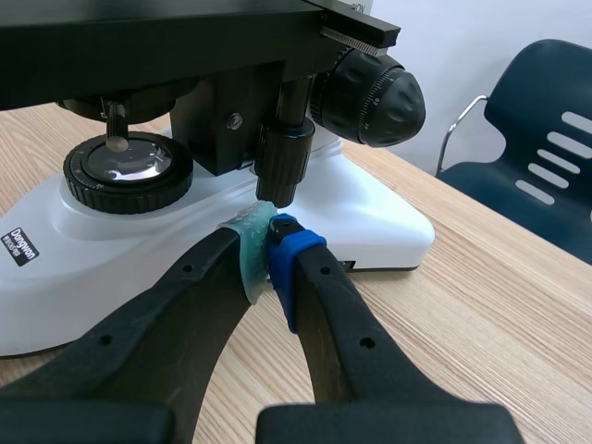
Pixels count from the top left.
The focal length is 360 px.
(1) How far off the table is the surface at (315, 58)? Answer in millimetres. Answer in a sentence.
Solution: Its height is 158 millimetres.
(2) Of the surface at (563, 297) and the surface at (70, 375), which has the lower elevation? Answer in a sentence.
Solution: The surface at (563, 297) is lower.
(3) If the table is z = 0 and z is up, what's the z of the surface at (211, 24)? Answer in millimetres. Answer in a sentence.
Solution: It's 175 millimetres up.
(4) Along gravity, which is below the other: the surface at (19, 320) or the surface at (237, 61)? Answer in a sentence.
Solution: It's the surface at (19, 320).
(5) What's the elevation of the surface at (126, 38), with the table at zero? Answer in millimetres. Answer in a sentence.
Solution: It's 174 millimetres up.
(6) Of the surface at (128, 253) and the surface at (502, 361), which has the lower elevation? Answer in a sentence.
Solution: The surface at (502, 361) is lower.
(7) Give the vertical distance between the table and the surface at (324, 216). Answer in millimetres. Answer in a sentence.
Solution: Its height is 51 millimetres.
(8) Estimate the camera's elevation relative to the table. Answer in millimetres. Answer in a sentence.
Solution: It's 207 millimetres up.
